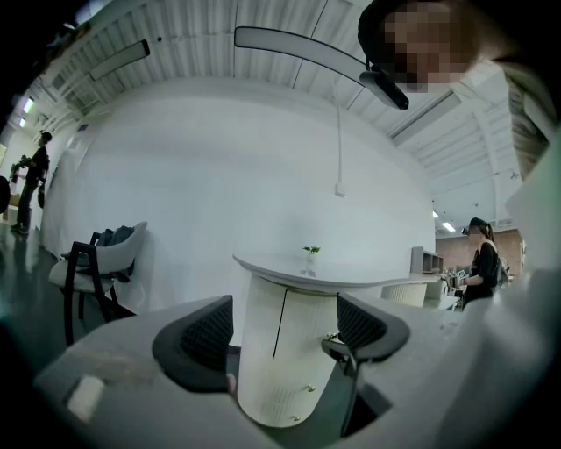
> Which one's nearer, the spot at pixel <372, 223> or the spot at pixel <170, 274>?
The spot at pixel <170, 274>
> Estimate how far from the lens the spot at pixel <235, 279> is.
Roughly 29.1 in
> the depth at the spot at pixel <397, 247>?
Roughly 43.2 in
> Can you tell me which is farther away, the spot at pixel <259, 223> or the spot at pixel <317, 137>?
The spot at pixel <317, 137>
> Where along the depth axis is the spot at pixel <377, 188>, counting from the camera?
Roughly 44.3 in
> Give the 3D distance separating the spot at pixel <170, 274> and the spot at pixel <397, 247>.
Roughly 75.7 in
